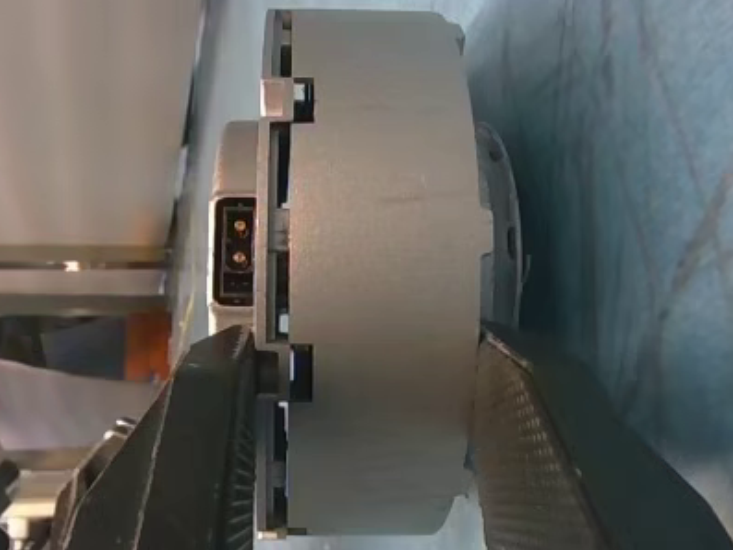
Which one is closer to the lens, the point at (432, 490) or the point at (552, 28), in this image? The point at (432, 490)
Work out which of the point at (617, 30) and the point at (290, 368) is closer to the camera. The point at (290, 368)
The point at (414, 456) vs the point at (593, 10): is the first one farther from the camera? No
